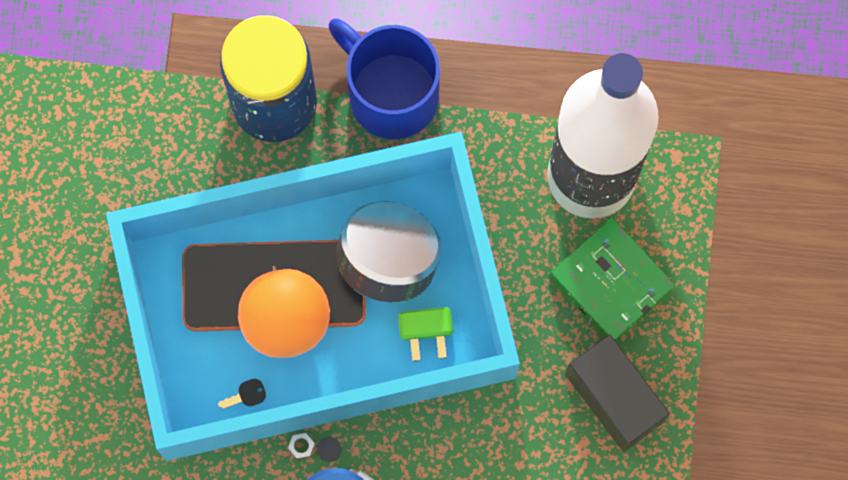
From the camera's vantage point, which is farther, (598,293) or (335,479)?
(598,293)

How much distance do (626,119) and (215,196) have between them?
1.185 ft

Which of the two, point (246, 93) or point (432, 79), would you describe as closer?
point (246, 93)

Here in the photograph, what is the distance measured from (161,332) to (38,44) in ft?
2.655

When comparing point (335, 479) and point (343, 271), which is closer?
point (335, 479)

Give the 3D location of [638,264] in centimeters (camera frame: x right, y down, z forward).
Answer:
(18.0, 2.1, 190.1)

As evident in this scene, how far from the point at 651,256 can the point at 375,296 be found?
24.3 centimetres

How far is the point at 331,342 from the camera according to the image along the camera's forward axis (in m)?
1.910

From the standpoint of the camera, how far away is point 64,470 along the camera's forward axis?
74.35 inches

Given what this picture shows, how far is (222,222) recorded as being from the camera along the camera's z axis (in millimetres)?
1933

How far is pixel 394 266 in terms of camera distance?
186.5 cm

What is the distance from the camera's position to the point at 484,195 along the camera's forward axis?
1.942m

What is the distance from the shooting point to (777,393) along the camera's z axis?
190.5 cm

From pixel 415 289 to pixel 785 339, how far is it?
1.043ft

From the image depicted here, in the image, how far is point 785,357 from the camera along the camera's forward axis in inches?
75.27

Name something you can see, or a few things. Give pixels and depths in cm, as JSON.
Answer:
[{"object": "bottle", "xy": [602, 139], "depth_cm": 173.4}, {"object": "jar", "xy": [269, 78], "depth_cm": 182.2}]

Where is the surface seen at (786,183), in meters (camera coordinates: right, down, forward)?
(0.311, -0.049, 1.945)

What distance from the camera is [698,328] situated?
1.916 m
